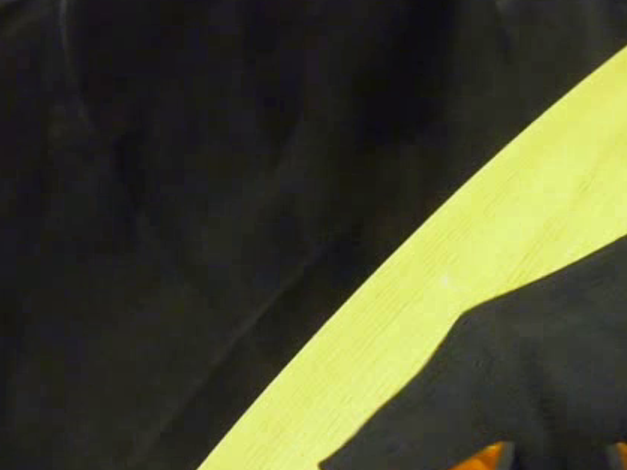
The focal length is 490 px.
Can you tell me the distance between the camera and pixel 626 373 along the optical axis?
0.130 meters

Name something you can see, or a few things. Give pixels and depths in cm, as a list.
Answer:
- yellow wooden table (569, 180): 22.4 cm

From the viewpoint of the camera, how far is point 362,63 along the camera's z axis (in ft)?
1.554

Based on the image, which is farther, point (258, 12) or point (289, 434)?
point (258, 12)

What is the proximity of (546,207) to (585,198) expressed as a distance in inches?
0.84

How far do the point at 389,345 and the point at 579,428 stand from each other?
86 mm

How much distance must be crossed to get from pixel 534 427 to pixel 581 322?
5.3cm

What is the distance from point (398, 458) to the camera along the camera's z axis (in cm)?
14.9

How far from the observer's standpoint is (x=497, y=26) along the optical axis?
663 mm

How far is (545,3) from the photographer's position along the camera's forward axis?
629mm

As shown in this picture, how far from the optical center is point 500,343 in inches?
6.49

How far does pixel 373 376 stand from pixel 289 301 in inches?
10.11

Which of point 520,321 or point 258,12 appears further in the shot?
point 258,12

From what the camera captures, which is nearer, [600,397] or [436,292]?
[600,397]

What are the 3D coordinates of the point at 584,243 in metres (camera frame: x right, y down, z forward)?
(0.119, 0.004, 0.185)

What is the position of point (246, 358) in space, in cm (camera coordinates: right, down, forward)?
(-6.6, 11.4, 40.1)

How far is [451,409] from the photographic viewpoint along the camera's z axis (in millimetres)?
154

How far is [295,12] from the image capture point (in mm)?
399
